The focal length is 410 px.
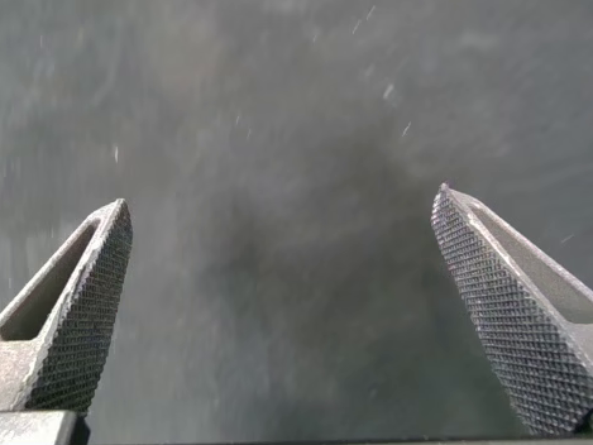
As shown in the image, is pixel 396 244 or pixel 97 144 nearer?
pixel 396 244

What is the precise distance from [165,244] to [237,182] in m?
0.05

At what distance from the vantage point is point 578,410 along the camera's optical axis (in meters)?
0.08

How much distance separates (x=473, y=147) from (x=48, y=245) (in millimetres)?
251

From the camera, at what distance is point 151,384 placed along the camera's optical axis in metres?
0.19

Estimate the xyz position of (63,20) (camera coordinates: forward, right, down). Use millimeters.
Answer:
(292, -178, -155)

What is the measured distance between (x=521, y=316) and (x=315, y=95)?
0.20m

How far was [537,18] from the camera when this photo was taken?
0.902 feet

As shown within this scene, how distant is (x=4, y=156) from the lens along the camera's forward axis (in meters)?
0.25

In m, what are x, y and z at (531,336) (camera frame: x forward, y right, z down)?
(0.087, 0.047, 0.023)

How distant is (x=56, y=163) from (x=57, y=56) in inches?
3.63

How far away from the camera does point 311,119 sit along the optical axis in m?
0.25

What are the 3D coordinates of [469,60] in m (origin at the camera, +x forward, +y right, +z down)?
(0.264, 0.106, -0.100)

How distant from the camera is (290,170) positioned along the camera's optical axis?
235 millimetres

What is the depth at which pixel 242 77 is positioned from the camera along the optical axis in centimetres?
26.6

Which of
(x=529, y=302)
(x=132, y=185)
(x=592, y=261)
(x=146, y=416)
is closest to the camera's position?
(x=529, y=302)

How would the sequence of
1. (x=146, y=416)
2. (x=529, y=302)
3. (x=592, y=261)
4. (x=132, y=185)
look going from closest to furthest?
(x=529, y=302)
(x=146, y=416)
(x=592, y=261)
(x=132, y=185)

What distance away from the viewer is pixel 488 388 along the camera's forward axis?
19.2cm

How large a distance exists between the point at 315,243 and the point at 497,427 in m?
0.11

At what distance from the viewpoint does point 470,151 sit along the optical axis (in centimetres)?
23.8

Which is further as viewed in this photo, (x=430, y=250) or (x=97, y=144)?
(x=97, y=144)

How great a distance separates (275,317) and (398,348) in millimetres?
59

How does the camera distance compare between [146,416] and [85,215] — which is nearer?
[146,416]
